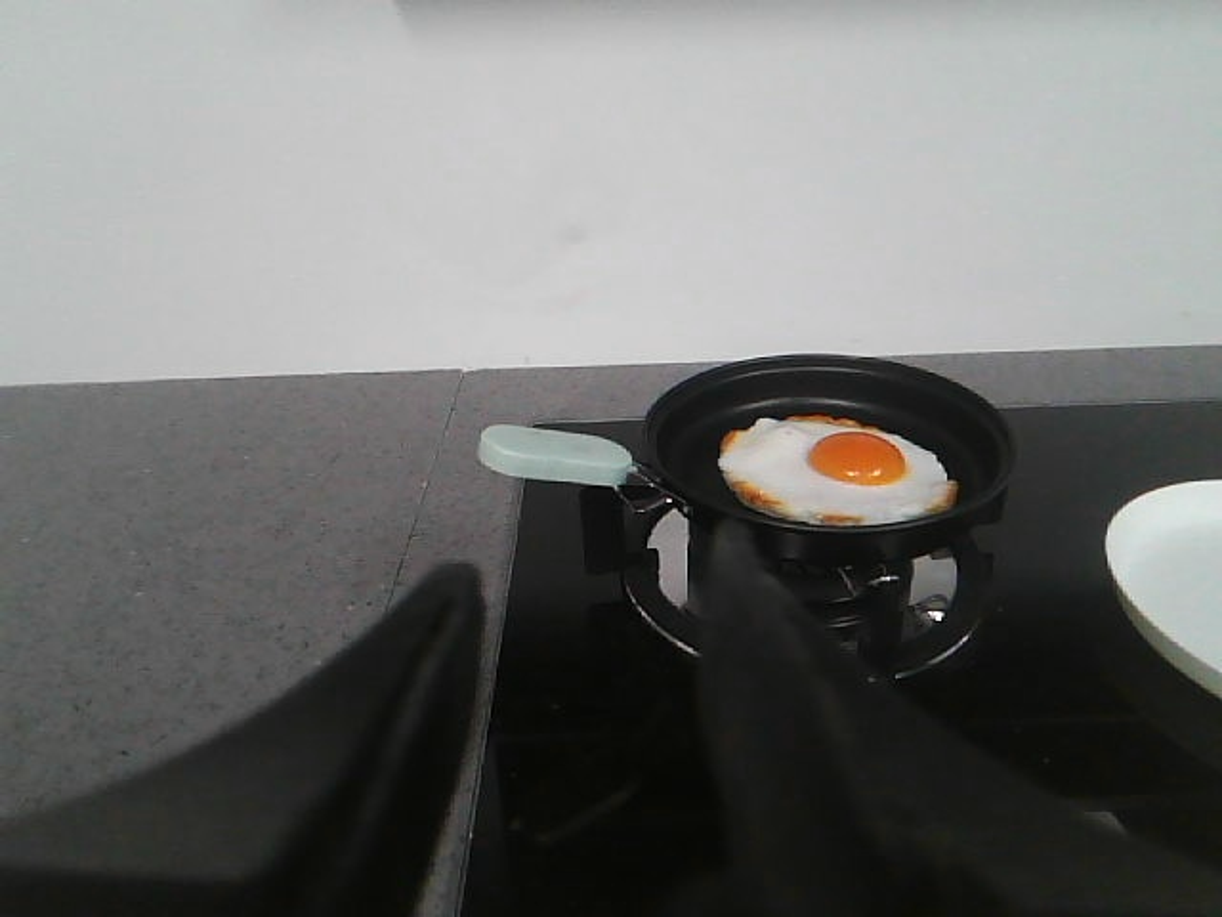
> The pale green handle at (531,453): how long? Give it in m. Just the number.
0.063
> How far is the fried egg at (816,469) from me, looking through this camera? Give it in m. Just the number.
0.428
